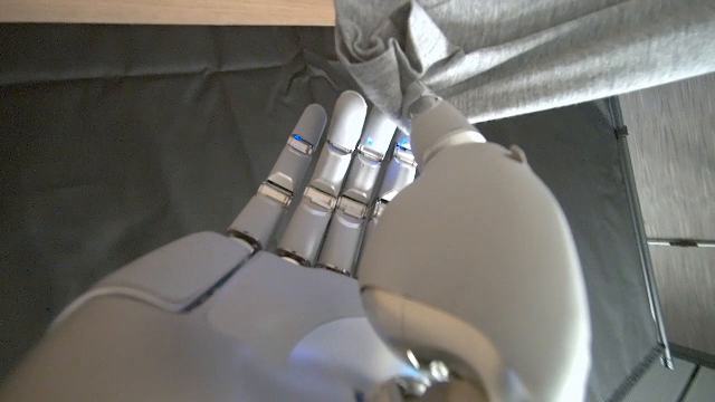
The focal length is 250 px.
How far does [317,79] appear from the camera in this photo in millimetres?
338

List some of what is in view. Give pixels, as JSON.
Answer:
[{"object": "shorts", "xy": [480, 50]}]

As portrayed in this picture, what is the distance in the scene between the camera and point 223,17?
11.20 inches

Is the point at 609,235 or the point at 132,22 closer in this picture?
the point at 132,22

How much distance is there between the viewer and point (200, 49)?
0.918 feet

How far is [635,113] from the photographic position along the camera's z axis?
2.170ft

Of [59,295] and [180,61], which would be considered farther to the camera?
[180,61]

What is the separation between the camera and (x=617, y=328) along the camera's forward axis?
620 mm

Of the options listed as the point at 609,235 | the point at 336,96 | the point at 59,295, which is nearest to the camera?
the point at 59,295

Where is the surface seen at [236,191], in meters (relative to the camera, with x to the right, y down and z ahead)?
(-0.135, -0.017, 0.285)

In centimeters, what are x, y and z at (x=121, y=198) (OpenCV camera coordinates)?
(-22.8, -0.8, 24.3)

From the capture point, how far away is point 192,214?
0.266m

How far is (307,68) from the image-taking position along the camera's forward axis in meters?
0.333

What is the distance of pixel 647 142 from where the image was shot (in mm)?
678

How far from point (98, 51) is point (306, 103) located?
0.677 feet

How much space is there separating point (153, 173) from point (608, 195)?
92.6 centimetres

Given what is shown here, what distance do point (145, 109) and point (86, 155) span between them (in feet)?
0.212

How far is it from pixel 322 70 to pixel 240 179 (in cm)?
17.7
